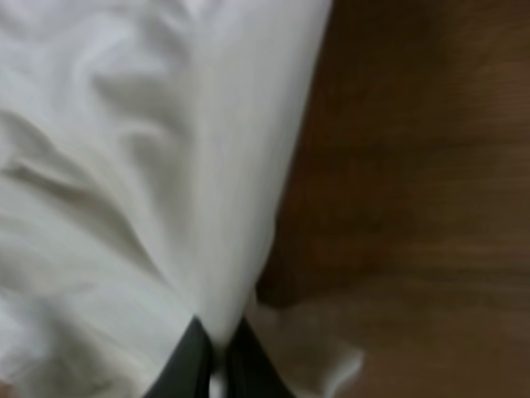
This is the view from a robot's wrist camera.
Any fabric in view? Yes or no?
Answer: yes
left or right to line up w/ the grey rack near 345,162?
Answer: I don't see any grey rack in this image.
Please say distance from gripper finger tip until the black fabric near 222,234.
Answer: I can't spot any black fabric.
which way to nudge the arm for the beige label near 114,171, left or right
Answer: This image doesn't seem to have a beige label in it.
